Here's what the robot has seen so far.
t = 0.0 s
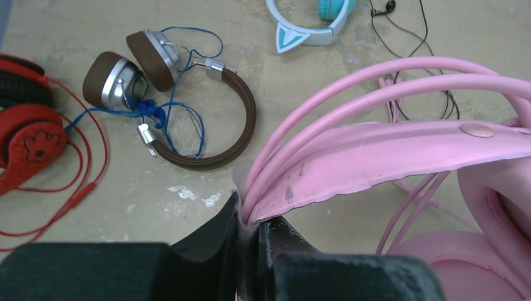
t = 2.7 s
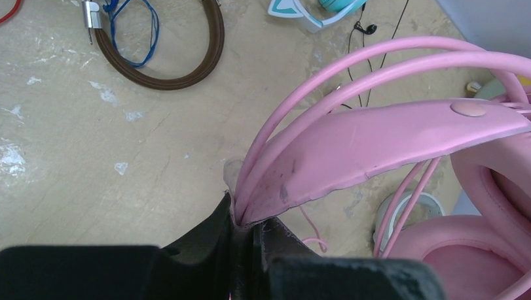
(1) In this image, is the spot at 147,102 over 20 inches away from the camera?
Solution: No.
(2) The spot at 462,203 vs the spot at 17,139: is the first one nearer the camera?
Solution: No.
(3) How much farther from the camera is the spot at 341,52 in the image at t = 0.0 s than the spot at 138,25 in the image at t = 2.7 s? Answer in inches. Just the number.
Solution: 3.0
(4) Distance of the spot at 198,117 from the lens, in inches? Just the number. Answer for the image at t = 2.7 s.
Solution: 15.6
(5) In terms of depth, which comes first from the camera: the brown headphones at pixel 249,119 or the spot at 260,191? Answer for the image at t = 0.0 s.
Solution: spot at 260,191
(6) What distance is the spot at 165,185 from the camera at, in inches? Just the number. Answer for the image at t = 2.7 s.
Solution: 15.5
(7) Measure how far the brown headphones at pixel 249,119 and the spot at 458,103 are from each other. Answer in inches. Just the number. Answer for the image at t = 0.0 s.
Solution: 12.6
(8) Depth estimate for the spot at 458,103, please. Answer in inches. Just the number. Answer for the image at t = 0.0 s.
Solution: 16.0
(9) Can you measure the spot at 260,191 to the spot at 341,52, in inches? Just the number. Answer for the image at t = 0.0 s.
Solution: 14.8
